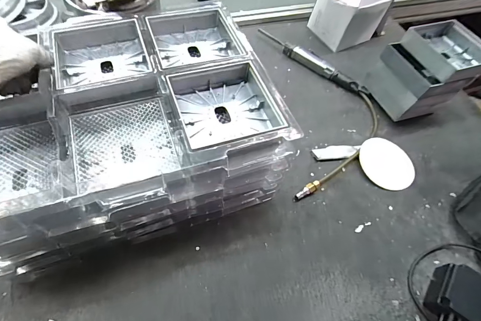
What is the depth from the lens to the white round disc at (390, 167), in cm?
56.3
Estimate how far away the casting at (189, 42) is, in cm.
46.6
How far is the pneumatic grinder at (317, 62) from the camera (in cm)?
70.0
